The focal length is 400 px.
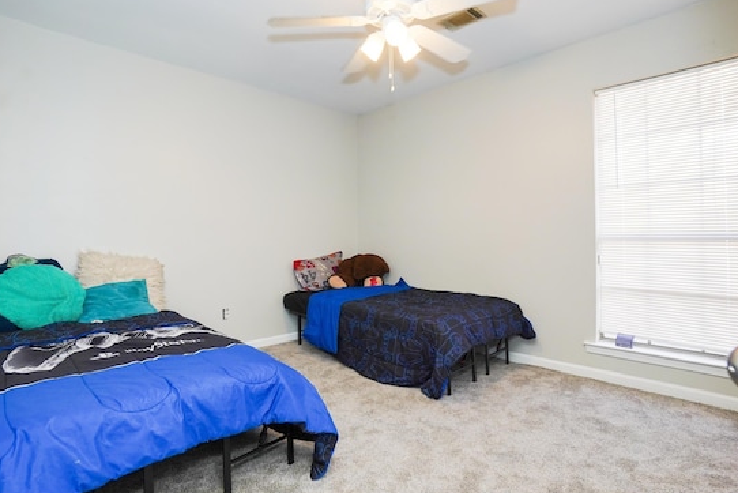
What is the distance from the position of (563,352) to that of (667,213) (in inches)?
52.1

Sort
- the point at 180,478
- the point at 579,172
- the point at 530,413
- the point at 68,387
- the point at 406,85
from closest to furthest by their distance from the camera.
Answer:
the point at 68,387 → the point at 180,478 → the point at 530,413 → the point at 579,172 → the point at 406,85

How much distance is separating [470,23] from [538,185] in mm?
1424

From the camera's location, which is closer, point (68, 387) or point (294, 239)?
point (68, 387)

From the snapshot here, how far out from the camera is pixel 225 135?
12.9 ft

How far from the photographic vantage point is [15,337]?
2.31 metres

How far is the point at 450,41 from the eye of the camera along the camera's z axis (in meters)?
2.43

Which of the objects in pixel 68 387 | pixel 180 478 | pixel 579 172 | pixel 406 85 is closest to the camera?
pixel 68 387

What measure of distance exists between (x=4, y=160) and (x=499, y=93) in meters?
3.91

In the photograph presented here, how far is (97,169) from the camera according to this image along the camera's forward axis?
3247 mm

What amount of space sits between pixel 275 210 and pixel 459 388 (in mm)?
2571

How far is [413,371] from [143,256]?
2.42m

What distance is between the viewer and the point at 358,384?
3140mm

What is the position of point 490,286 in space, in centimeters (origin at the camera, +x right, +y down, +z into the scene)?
(115, 37, 378)

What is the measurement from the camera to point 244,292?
4.09 m

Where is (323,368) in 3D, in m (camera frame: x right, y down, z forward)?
(-0.39, 1.04, 3.52)

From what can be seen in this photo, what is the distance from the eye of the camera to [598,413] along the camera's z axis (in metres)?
2.59

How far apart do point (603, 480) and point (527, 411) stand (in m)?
0.71

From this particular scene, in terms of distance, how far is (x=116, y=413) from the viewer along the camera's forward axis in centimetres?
149

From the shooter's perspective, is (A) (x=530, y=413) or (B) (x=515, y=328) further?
(B) (x=515, y=328)

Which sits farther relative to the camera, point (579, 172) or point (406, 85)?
point (406, 85)

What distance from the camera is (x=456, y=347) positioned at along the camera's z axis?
9.21 ft

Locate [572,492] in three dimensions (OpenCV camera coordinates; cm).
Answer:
(92, 111, 184)
